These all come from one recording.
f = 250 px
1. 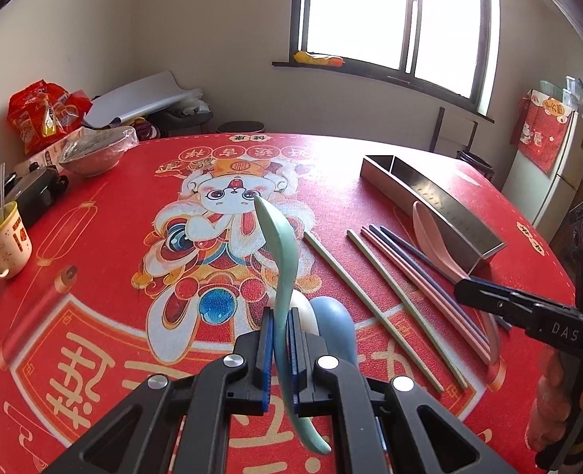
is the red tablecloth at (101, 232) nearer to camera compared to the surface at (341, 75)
Yes.
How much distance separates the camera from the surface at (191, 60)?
95.4 centimetres.
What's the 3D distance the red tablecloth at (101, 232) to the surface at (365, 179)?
44.4 centimetres.
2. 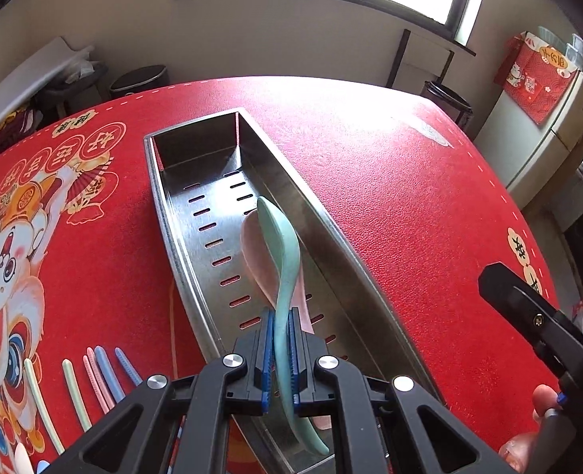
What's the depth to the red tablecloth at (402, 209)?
22.0 centimetres.
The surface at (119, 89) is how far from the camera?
61.9 centimetres.
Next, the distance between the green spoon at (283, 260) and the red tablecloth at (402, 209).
15.1 centimetres.
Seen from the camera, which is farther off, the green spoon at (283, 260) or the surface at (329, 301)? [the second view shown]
The surface at (329, 301).
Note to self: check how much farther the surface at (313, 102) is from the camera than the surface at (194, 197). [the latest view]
11.7 centimetres.
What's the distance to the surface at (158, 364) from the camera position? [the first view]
15.8 centimetres.
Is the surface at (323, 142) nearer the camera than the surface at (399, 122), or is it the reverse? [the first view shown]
The surface at (323, 142).
